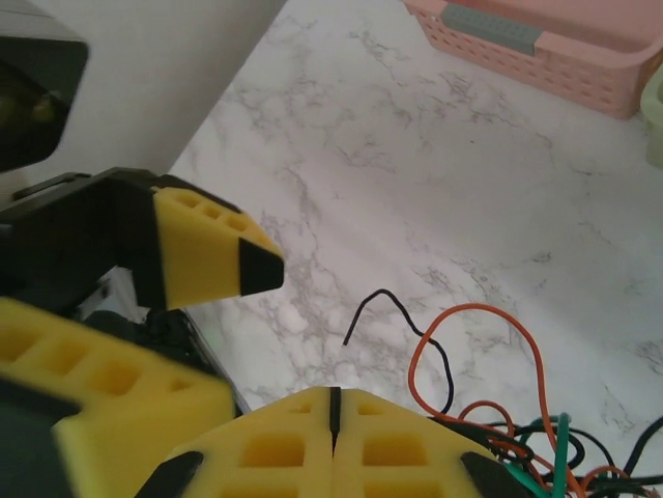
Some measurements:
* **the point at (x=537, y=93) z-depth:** 33.6 centimetres
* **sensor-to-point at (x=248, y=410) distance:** 40.3 centimetres
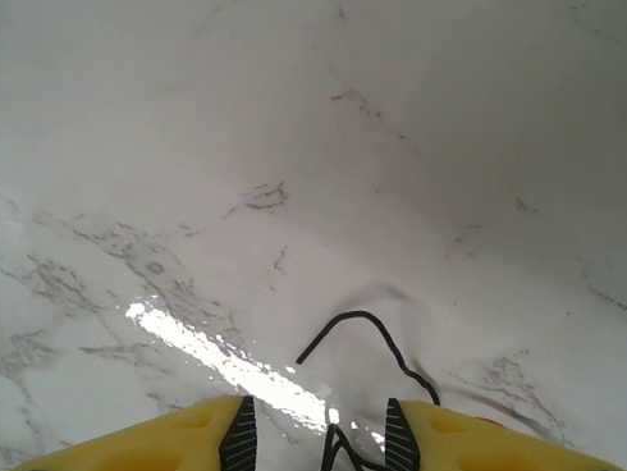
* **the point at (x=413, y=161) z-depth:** 14.2 centimetres
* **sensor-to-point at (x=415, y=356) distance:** 15.0 centimetres
